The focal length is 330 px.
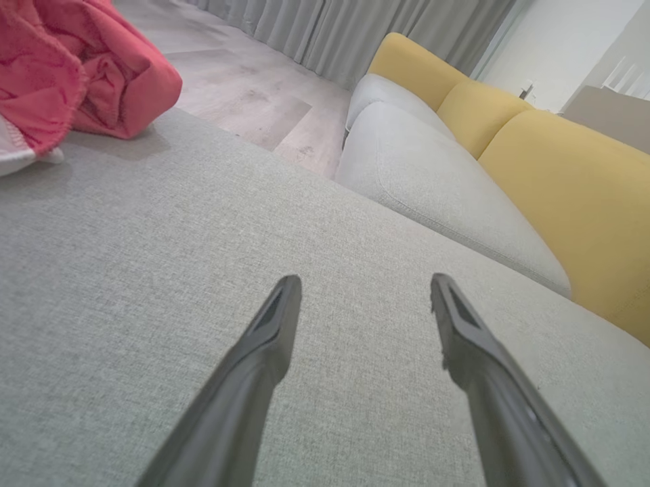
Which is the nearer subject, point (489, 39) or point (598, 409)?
point (598, 409)

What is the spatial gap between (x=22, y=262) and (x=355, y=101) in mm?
2123

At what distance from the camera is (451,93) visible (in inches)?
97.62

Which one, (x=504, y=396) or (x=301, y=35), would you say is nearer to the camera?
(x=504, y=396)

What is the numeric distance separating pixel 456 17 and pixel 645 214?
3.265 meters

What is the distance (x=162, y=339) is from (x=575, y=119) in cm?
197.2

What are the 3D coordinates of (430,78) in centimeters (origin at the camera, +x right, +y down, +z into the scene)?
(82.7, -129.5, 254.4)

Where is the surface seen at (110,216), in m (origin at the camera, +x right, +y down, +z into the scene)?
(-0.135, -0.017, 0.224)

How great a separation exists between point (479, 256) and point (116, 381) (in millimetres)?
437

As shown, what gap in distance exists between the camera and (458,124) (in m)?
1.988

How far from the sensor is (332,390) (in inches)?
7.35

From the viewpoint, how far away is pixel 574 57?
5.582ft

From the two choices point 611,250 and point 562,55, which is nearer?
point 611,250

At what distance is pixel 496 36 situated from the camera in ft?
10.045

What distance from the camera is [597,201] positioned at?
0.795 m

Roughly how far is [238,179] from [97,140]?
11.2 cm

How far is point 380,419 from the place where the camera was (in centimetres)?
18.4

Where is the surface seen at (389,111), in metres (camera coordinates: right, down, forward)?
(0.263, -0.536, 1.339)

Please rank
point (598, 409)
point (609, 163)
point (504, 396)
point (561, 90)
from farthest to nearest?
point (561, 90) > point (609, 163) > point (598, 409) > point (504, 396)

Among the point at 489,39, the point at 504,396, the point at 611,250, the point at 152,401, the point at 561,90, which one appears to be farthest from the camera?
the point at 489,39

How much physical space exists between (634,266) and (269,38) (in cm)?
363.1

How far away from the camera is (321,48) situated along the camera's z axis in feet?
11.048

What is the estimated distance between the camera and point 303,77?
9.613 ft
